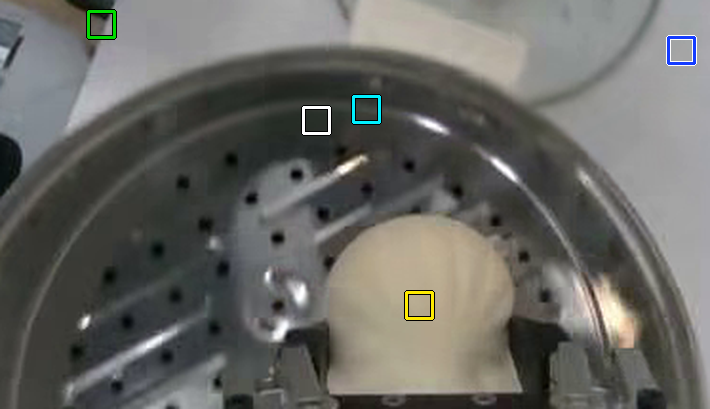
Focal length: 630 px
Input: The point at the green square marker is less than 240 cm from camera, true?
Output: yes
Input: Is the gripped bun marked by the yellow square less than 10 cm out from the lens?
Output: no
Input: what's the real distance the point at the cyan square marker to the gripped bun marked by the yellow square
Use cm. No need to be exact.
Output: Approximately 9 cm.
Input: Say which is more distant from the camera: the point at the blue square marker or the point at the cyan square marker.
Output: The point at the blue square marker, it's more distant.
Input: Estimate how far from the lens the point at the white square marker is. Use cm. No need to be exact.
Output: Its depth is about 28 cm.
